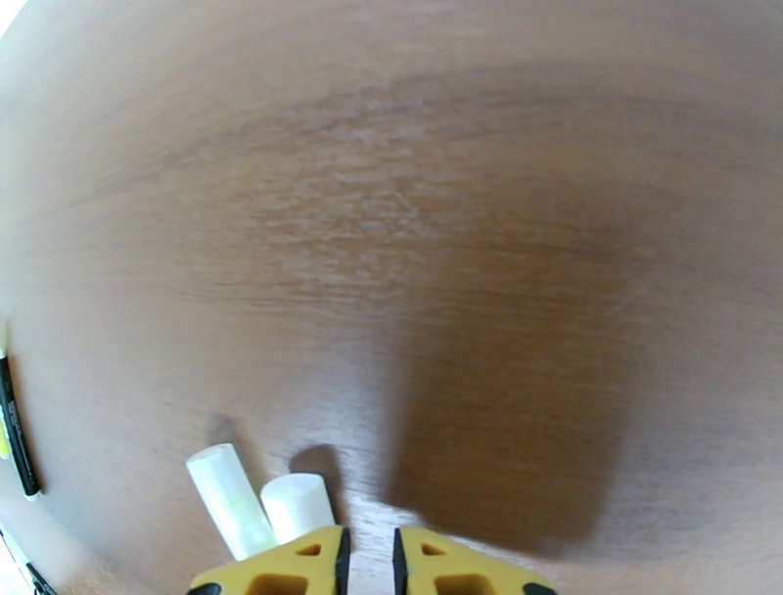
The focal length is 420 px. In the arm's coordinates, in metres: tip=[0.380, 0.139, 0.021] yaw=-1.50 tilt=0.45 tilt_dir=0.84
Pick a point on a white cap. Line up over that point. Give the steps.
White cap: pixel (215, 470)
Spot straight below the gripper: (405, 508)
Error right in the picture ≈ -0.051 m
Error up in the picture ≈ 0.008 m
Picture right, in the arm's axes = (cos(yaw), sin(yaw)) = (cos(-1.50), sin(-1.50)) = (0.071, -0.997)
Picture up, in the arm's axes = (-sin(yaw), cos(yaw)) = (0.997, 0.071)
Move = error right × picture right + error up × picture up = -0.051 × (0.071, -0.997) + 0.008 × (0.997, 0.071) = (0.004, 0.051) m
New position = tip + move = (0.380, 0.139) + (0.004, 0.051) = (0.384, 0.190) m
Distance to move = √(0.004² + 0.051²) = 0.051 m
Lined up already (within 0.02 m)? 0.051 ≥ 0.02, so no
